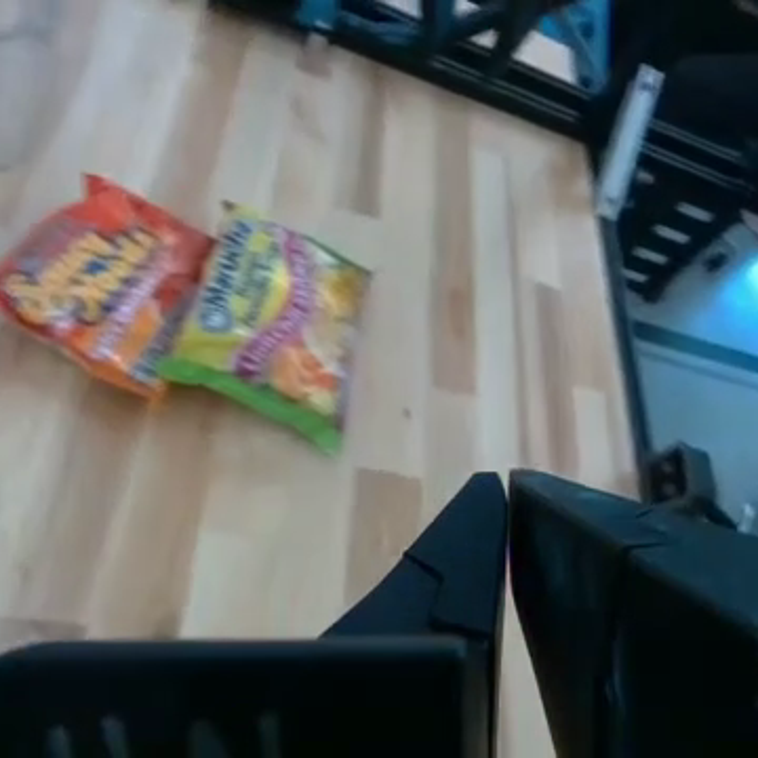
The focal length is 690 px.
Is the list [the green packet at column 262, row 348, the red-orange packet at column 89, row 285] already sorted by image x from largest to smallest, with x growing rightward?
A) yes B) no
A)
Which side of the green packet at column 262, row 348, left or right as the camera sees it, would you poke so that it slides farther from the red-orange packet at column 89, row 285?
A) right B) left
B)
